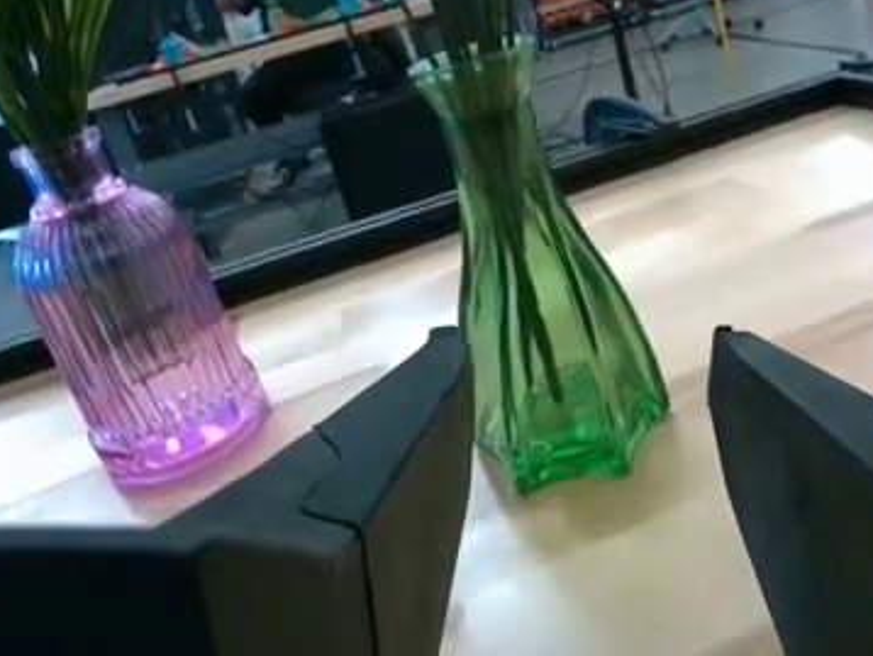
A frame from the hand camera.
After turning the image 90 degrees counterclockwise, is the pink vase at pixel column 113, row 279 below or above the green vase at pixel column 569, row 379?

Below

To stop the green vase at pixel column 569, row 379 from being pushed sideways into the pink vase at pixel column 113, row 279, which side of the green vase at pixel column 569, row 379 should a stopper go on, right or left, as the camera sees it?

Left

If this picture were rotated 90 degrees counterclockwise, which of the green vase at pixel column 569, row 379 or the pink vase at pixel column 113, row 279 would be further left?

The pink vase

